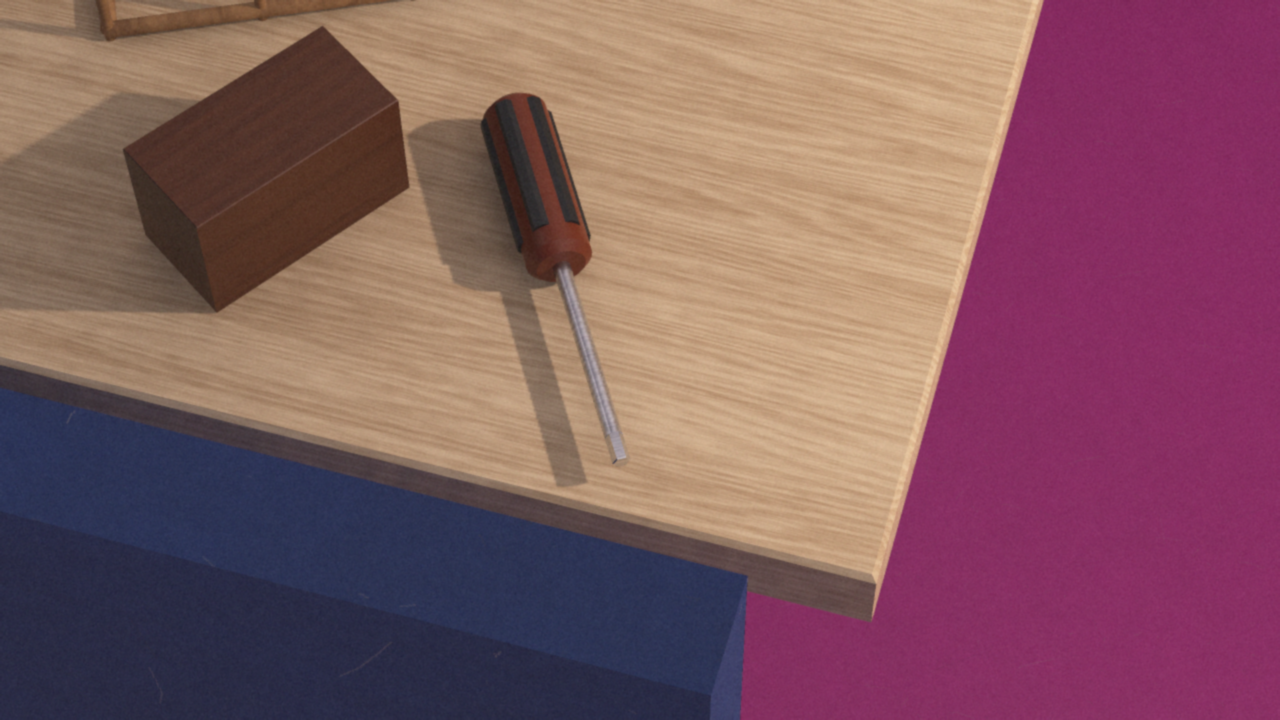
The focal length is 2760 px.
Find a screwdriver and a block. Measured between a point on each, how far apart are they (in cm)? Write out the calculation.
Screwdriver: pixel (549, 226), depth ≈ 92.4 cm
Block: pixel (269, 167), depth ≈ 90.6 cm
Offset across the image ≈ 9.3 cm
Depth offset = 92.4 - 90.6 = 1.8 cm
Distance = √(offset across the image² + depth offset²) = √(9.3² + 1.8²) = 9.5 cm
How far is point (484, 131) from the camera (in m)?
0.956
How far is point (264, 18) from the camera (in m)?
1.004
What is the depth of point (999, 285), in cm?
187.5
